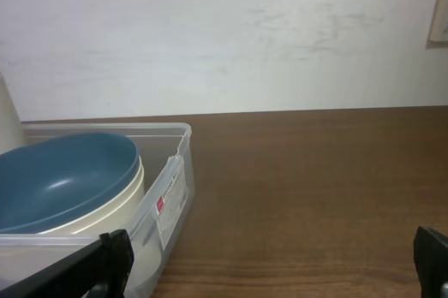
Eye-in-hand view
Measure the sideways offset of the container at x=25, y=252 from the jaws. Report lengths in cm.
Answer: About 17.2 centimetres left, I think.
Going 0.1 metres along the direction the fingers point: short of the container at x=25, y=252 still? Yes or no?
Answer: no
